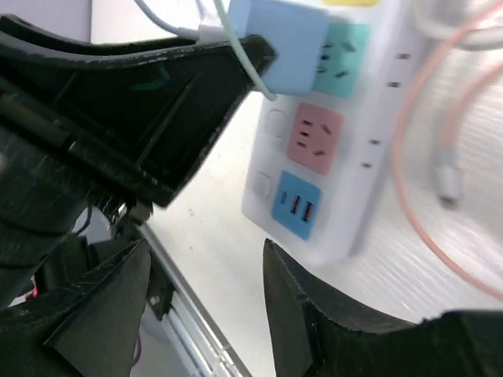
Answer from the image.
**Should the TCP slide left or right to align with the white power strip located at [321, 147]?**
right

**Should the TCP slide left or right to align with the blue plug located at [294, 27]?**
right

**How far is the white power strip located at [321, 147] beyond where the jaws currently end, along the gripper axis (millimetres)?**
roughly 71 mm

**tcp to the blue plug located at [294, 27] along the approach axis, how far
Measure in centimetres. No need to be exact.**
roughly 9 cm

